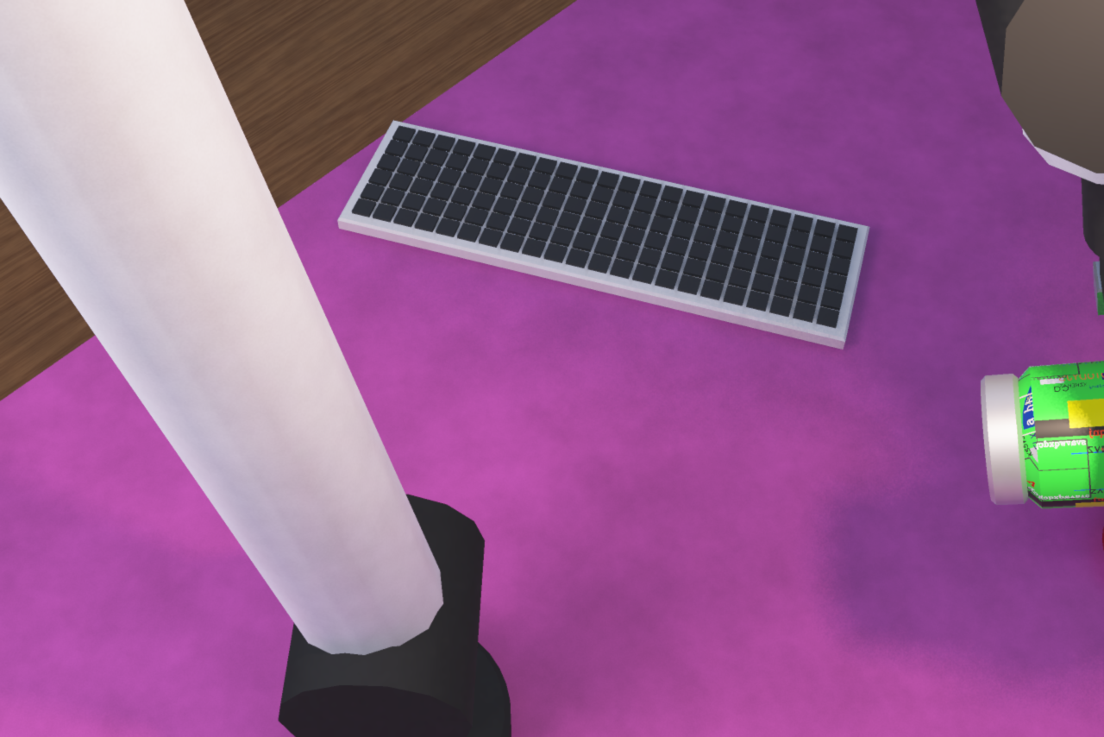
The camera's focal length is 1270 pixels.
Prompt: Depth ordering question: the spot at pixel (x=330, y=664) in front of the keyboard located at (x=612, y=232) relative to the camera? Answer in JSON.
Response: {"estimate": true}

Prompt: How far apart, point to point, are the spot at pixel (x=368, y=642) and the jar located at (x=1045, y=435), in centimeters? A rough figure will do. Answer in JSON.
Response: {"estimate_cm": 33}

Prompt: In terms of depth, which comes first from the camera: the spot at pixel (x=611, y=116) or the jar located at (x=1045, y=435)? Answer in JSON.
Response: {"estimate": "jar located at (x=1045, y=435)"}

